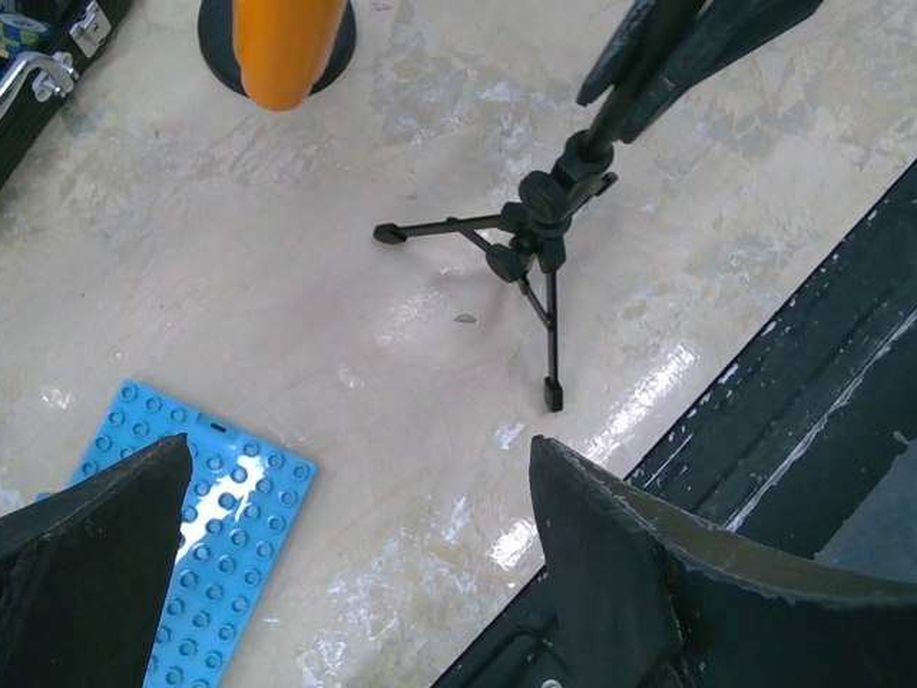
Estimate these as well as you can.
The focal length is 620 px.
sideways offset of the small black tripod stand at pixel (679, 39) from fingertips - Right 9 centimetres
gripper lateral delta to the orange microphone - Left 3 centimetres
L/R of the blue studded plate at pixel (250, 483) w.r.t. gripper - Left
